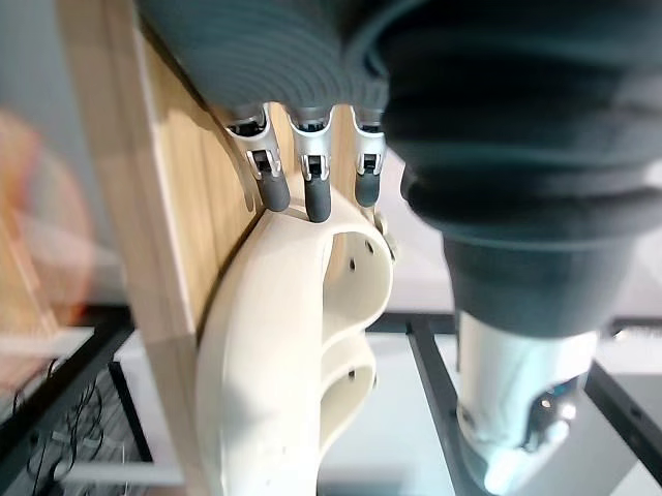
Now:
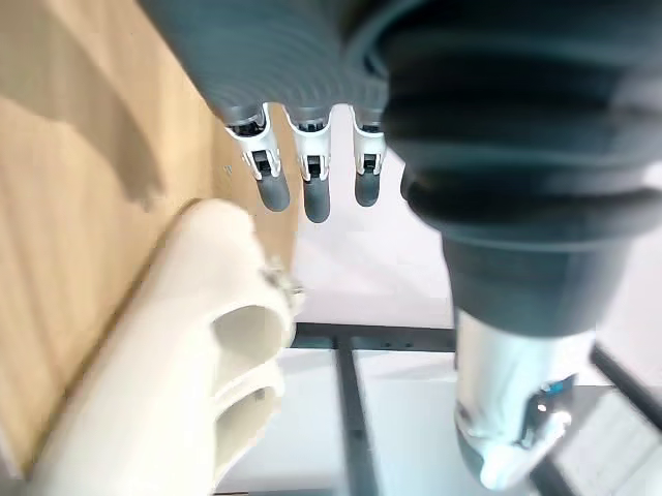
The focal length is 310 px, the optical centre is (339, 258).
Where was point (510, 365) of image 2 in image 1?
on the gripper
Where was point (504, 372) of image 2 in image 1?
on the gripper
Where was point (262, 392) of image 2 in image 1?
[353, 374]
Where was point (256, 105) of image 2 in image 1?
on the gripper
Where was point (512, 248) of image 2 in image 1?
on the gripper
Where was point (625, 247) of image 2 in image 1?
on the gripper
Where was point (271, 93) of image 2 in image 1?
on the gripper
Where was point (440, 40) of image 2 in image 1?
on the gripper
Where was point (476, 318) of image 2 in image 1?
on the gripper
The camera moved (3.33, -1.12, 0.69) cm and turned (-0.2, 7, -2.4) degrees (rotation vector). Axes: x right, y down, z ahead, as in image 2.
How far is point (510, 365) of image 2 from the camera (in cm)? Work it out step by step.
Same point in image 1: it moves with the camera, so can't triangulate
Depth by eye ≈ 6.6 cm
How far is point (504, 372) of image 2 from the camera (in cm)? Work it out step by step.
Same point in image 1: it moves with the camera, so can't triangulate
Depth by eye ≈ 6.8 cm
